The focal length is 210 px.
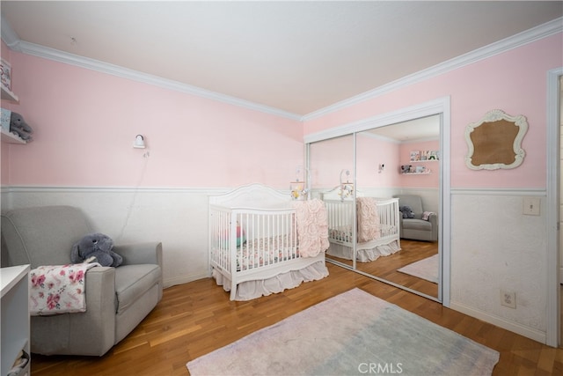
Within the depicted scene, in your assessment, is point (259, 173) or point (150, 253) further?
point (259, 173)

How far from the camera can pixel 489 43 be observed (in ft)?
5.84

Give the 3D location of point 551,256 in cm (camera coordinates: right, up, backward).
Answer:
(198, -50, -154)

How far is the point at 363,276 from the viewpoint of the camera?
107 inches

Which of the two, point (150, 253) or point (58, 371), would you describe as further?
point (150, 253)

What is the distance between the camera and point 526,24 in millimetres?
1567

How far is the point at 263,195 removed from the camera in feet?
9.92

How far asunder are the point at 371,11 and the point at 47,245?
2.94 meters

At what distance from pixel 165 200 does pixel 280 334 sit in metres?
1.85

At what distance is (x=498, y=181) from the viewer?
5.86 ft

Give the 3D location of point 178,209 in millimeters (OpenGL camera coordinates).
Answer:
(-1239, -253, -2523)

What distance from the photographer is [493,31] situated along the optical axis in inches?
64.7

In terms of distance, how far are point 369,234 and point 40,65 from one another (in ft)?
13.0

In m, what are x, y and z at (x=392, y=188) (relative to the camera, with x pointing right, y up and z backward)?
(1.40, 0.00, -2.66)

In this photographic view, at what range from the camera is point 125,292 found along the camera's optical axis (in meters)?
1.48

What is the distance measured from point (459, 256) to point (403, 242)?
0.73 metres

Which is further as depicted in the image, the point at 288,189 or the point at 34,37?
the point at 288,189

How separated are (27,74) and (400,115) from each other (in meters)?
3.63

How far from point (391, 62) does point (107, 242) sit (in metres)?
3.08

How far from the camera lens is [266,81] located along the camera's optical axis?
2.46 meters

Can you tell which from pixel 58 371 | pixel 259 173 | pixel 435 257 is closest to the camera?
pixel 58 371

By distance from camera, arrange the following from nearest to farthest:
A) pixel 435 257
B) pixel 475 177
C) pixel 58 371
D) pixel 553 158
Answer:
pixel 58 371, pixel 553 158, pixel 475 177, pixel 435 257

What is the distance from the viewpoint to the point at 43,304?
4.17ft
